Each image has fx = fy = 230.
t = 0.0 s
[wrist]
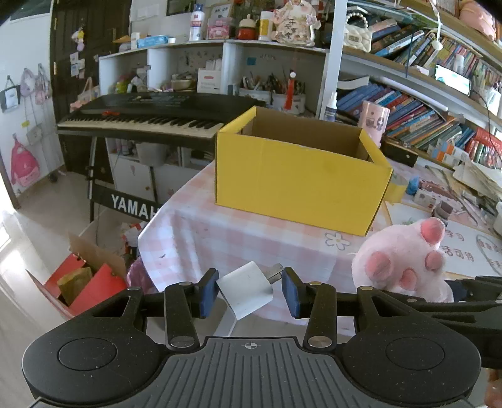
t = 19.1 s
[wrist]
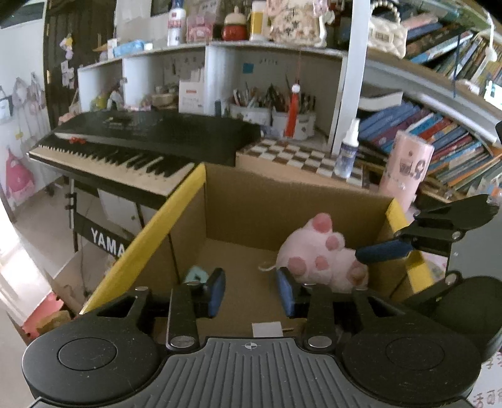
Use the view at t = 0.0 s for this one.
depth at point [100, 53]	41.6 inches.
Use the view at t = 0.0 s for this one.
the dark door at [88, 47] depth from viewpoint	41.1 inches.
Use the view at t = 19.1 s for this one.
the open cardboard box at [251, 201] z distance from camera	10.9 inches.
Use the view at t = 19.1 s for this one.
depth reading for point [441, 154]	18.7 inches.
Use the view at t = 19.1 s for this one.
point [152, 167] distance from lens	18.7 inches.
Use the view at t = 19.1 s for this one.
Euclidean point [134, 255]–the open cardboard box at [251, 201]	6.2 inches.
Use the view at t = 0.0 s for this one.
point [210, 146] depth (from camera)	23.0 inches.
